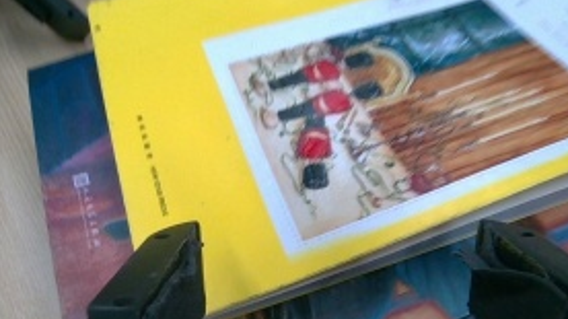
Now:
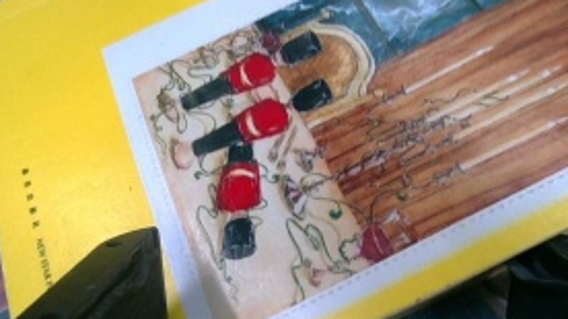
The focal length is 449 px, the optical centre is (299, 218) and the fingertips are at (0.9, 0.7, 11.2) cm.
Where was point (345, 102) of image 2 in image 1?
[393, 97]
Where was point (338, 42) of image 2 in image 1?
[386, 59]
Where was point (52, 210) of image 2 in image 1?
[163, 147]
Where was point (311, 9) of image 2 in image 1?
[366, 37]
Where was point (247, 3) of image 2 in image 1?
[317, 26]
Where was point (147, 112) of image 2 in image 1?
[240, 88]
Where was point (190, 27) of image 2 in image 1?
[272, 36]
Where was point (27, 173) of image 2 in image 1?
[142, 120]
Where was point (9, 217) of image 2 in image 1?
[127, 149]
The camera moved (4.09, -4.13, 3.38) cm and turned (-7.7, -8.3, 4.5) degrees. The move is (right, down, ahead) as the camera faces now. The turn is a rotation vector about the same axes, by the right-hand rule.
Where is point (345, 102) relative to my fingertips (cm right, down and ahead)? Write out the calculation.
Match in image 1: (393, 97)
Lens distortion: small
With the camera's turn undone = (393, 97) rotated by (7.7, 8.3, -4.5) degrees = (457, 12)
Parallax in x = 457 - 345 = 112 px
Pixels from centre = 457 - 299 = 158 px
Depth = (focal length * move right - pixels from centre * move ahead) / parallax = (449 * 4.09 - 158 * 3.38) / 112 = (1836.41 - 534.04) / 112 = 1302.37 / 112 = 11.6 cm
Right of the camera = (x - centre x) * depth / focal length = (345 - 299) * 11.6 / 449 = 1.2 cm
Down from the camera = (y - centre y) * depth / focal length = (102 - 218) * 11.6 / 449 = -3.0 cm
From the fingertips = (right, down, depth) - fingertips = (1.2, -3.0, 11.6) - (0.9, 0.7, 11.2) = (0.3, -3.7, 0.4) cm
Between the fingers? no
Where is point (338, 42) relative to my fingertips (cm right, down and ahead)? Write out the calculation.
Match in image 1: (386, 59)
Lens distortion: small
With the camera's turn undone = (386, 59) rotated by (7.7, 8.3, -4.5) degrees = (447, -31)
Parallax in x = 447 - 338 = 109 px
Pixels from centre = 447 - 299 = 148 px
Depth = (focal length * move right - pixels from centre * move ahead) / parallax = (449 * 4.09 - 148 * 3.38) / 109 = (1836.41 - 500.24) / 109 = 1336.17 / 109 = 12.3 cm
Right of the camera = (x - centre x) * depth / focal length = (338 - 299) * 12.3 / 449 = 1.1 cm
Down from the camera = (y - centre y) * depth / focal length = (42 - 218) * 12.3 / 449 = -4.8 cm
From the fingertips = (right, down, depth) - fingertips = (1.1, -4.8, 12.3) - (0.9, 0.7, 11.2) = (0.2, -5.5, 1.1) cm
Between the fingers? no
